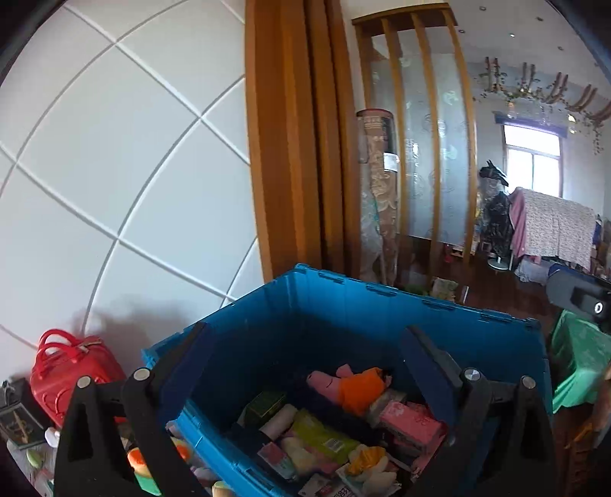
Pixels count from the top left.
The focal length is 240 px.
Prompt: distance camera the wooden partition seen at (298, 134)
[inches] Roughly is fine. Answer in JSON.
Response: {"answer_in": 26}

Prompt: From the camera, how far is the yellow-green wipes pack seen at (325, 434)? [inches] Roughly is fine. Answer in JSON.
Response: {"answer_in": 15}

Prompt: what is distance of the blue plastic crate seen at (344, 306) to the camera
[inches] Roughly is fine. Answer in JSON.
Response: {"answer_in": 20}

Prompt: Find out if the white tiled wall seen at (115, 172) is farther than 6.8 inches from the camera
Answer in JSON.
Response: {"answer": true}

Prompt: Compute the depth of the pink tissue pack seen at (411, 421) in camera coordinates. [inches] Roughly is fine. Answer in JSON.
Response: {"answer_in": 13}

Prompt: How far are the wooden partition seen at (298, 134) and the blue plastic crate seen at (344, 306) from each other? [inches] Roughly is fine. Answer in JSON.
Response: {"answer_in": 21}

Prompt: what is distance of pixel (356, 348) to the camera
[inches] Roughly is fine. Answer in JSON.
Response: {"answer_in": 20}

Prompt: Please report the distance between the lens and pixel (174, 391). [inches] Roughly is fine. Answer in JSON.
Response: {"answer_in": 3}

